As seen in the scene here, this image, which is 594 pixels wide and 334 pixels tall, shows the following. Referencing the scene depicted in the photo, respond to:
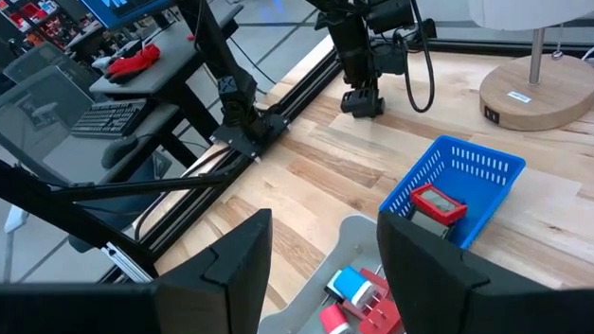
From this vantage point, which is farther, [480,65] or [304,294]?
[480,65]

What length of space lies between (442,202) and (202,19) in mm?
470

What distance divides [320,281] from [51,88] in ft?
5.960

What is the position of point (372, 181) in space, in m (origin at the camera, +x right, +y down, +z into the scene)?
(0.129, 0.024, 0.521)

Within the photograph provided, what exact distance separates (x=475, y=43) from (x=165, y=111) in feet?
2.863

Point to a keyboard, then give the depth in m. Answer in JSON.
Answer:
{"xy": [99, 117], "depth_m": 1.138}

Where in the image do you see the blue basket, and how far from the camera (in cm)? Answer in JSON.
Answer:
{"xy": [486, 173], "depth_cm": 42.1}

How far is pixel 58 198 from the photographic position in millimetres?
489

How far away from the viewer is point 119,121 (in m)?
1.012

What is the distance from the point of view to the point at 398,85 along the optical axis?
2.138ft

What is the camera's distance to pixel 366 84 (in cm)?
54.6

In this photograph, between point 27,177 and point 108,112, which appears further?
point 108,112

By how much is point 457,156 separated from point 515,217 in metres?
0.108

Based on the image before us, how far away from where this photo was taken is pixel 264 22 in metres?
3.858

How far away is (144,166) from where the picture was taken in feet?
3.358

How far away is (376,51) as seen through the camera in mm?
536

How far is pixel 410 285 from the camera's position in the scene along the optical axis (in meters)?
0.080

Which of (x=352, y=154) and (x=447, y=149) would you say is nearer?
(x=447, y=149)

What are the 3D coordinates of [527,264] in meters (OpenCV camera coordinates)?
(0.264, 0.112, 0.347)
